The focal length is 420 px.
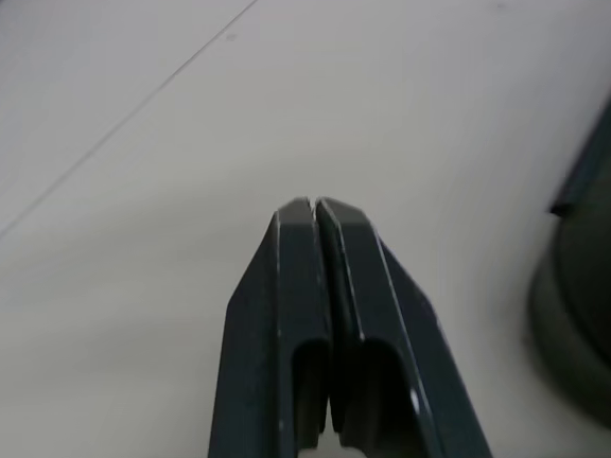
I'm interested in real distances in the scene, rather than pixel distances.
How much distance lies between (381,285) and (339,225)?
0.014 metres

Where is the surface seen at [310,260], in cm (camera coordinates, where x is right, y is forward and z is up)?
(0.1, 6.8, -0.5)

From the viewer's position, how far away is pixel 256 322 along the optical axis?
0.061m

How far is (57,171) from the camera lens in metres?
0.215

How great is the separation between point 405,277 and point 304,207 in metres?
0.025

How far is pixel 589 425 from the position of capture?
0.087 metres

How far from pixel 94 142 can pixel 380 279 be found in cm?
20.9

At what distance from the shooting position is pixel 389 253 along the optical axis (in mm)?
70

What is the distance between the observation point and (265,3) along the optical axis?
27.6 centimetres

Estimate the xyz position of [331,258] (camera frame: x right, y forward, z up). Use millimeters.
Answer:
(4, 71, -5)

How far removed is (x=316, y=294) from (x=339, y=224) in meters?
0.016

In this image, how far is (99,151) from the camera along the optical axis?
21.7cm

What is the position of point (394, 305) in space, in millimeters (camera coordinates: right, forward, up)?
(13, 63, -12)

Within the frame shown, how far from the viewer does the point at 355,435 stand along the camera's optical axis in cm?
6.6

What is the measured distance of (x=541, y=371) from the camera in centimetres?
9.3

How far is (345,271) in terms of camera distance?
0.066 meters
